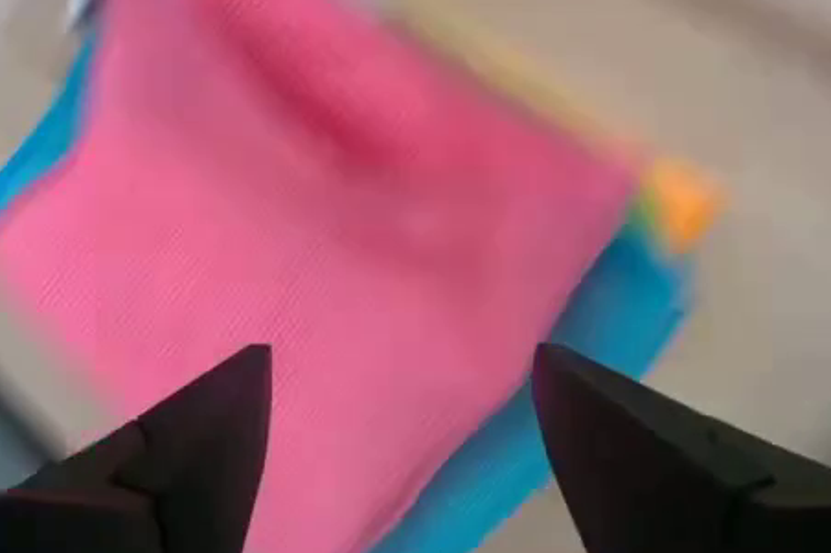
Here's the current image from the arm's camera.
Describe the move, relative to the hand, that would put the fingertips at the pink towel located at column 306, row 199. No need to be exact.
3cm left, 1cm up and 7cm forward, relative to the hand.
